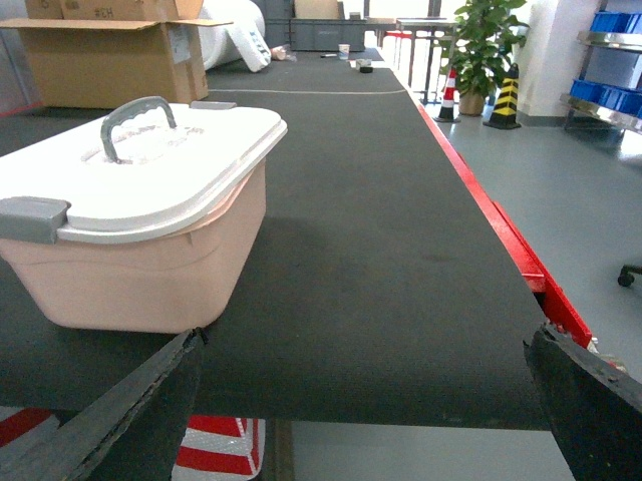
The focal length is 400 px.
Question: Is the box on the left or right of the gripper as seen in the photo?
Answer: left

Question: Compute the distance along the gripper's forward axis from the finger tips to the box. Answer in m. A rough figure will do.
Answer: 0.21

